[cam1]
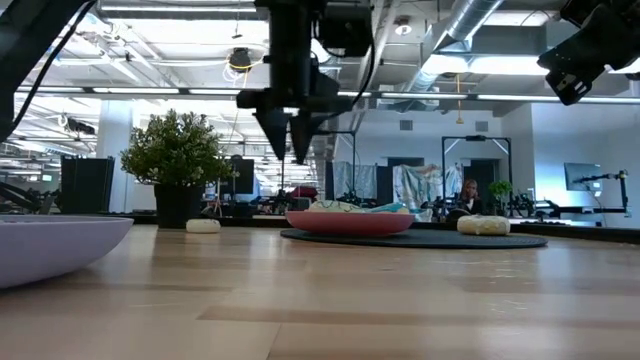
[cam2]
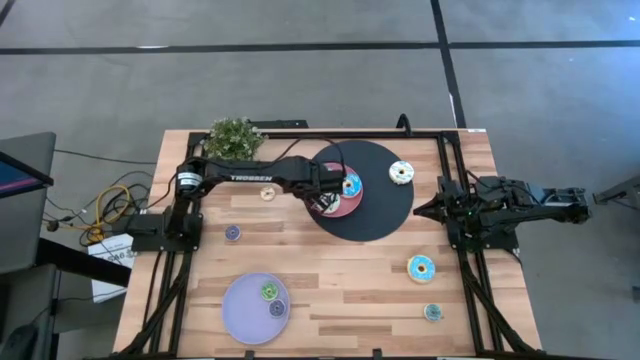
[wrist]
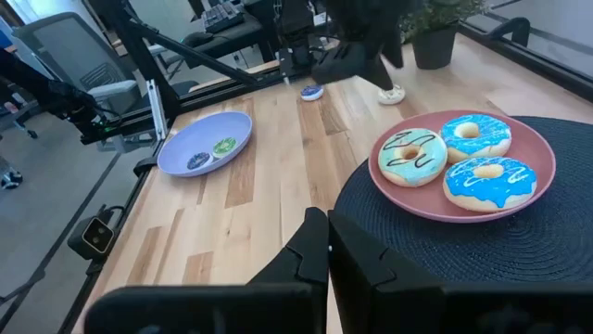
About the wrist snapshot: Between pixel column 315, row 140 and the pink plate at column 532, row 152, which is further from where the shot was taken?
pixel column 315, row 140
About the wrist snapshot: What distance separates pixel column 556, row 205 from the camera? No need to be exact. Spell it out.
three hundred one millimetres
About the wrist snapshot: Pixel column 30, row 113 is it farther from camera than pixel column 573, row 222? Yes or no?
yes
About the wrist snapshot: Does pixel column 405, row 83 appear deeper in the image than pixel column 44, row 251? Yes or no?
no
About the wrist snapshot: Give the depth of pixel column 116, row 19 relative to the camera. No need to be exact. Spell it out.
six hundred thirty-two millimetres
